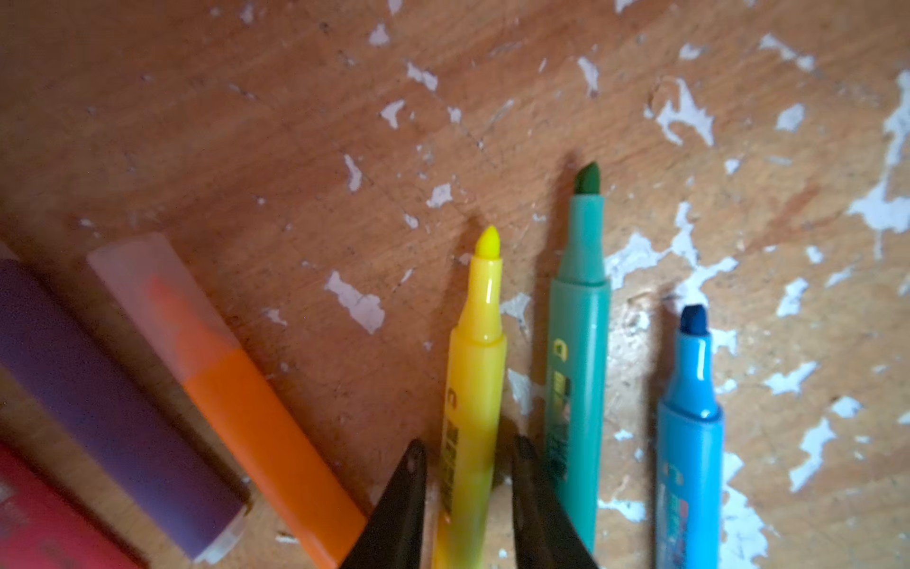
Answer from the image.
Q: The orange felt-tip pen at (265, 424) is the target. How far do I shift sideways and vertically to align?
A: Left by 54 mm, then up by 15 mm.
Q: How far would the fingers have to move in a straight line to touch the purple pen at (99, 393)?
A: 103 mm.
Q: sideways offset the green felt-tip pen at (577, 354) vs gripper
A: Right by 29 mm.
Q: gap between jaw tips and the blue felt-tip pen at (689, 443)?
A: 61 mm.
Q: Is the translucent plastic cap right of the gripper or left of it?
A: Left.
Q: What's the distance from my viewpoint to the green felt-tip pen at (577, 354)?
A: 79 mm.
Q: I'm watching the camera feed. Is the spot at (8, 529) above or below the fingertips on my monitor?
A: Below.
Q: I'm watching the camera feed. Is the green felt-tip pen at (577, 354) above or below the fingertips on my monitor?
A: Above.
